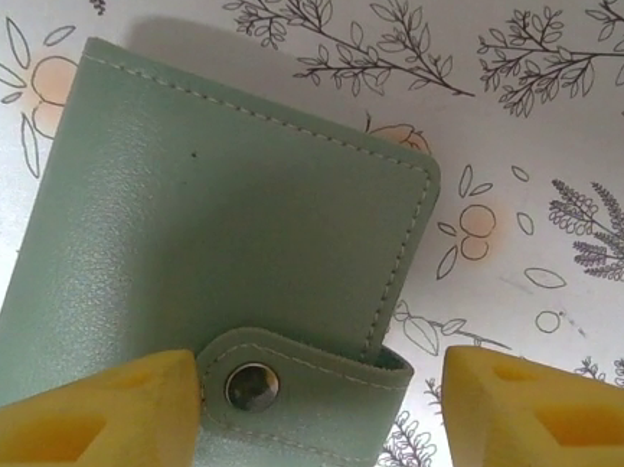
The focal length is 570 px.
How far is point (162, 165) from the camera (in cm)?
10.1
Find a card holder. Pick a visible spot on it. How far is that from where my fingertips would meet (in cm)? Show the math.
Where the fingertips would meet: pixel (321, 374), depth ≈ 9.3 cm
Card holder: pixel (209, 231), depth ≈ 10.3 cm
Ahead = object depth − fingertip depth = 10.3 − 9.3 = 1.0 cm
Right of the fingertips ≈ -2.0 cm
Down from the fingertips ≈ -2.2 cm
Distance = √(ahead² + right² + down²) = √(1.0² + (-2.0)² + (-2.2)²) = 3.1 cm
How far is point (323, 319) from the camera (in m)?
0.110
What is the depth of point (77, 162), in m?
0.100
